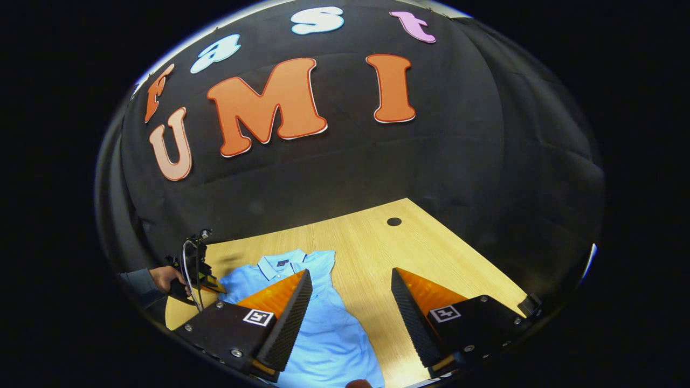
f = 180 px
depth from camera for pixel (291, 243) 56.7 cm
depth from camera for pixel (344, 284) 37.0 cm
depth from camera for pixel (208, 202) 50.9 cm
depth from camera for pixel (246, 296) 33.5 cm
